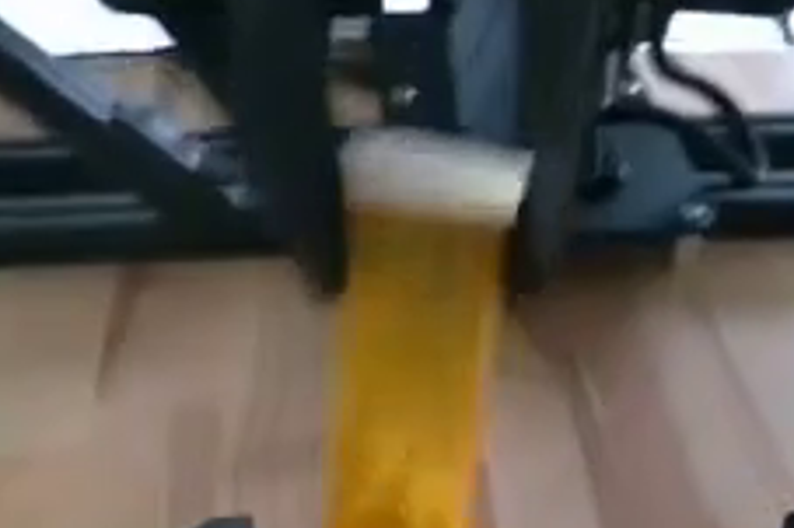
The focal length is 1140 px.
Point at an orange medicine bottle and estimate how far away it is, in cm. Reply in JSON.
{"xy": [431, 187], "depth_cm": 14.4}
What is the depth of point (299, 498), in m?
0.36
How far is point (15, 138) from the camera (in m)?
0.52
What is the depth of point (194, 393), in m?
0.40
